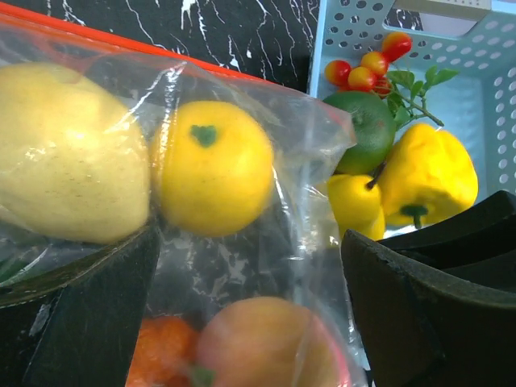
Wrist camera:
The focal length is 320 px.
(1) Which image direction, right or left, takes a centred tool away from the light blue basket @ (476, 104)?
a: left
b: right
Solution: a
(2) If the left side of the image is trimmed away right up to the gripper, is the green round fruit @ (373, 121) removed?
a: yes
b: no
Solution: b
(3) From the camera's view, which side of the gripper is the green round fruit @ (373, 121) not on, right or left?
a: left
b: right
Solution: a
